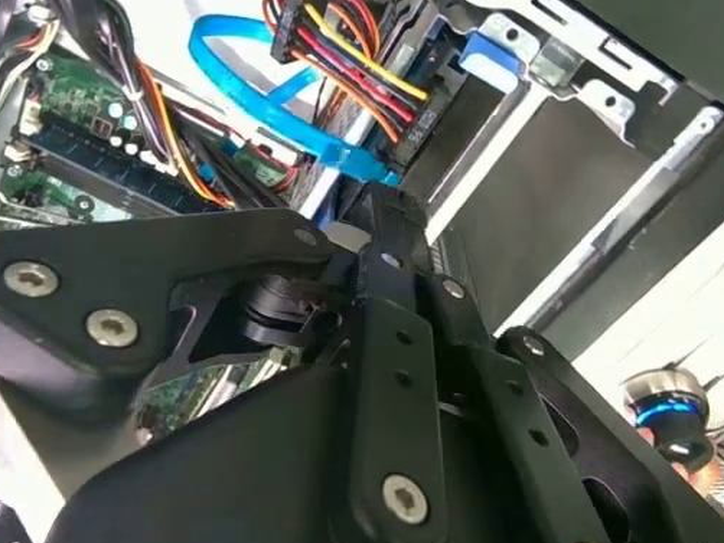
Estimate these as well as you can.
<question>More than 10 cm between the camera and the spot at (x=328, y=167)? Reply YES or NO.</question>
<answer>YES</answer>
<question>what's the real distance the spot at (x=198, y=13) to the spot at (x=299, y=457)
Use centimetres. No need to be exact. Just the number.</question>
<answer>29</answer>
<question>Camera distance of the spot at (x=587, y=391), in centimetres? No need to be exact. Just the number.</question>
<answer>11</answer>
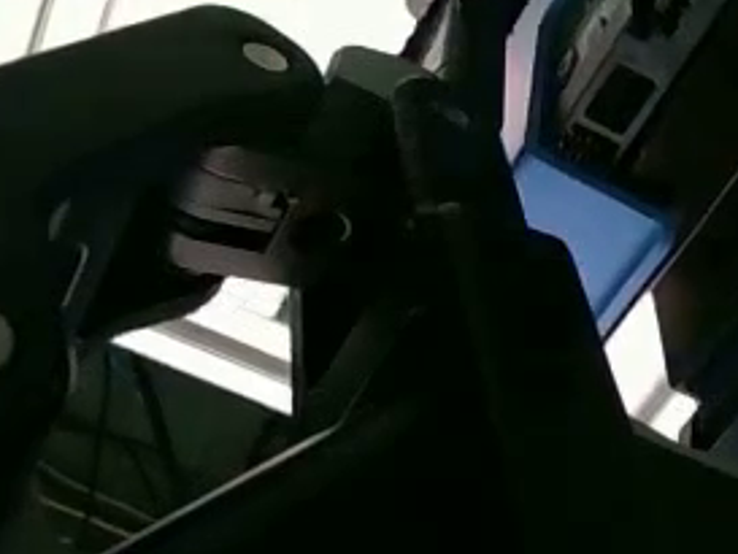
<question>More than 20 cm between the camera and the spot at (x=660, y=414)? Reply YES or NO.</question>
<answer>YES</answer>
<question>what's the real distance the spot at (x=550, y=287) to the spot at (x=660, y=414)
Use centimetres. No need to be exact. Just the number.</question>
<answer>28</answer>
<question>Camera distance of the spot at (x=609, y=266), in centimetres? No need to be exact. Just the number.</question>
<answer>13</answer>
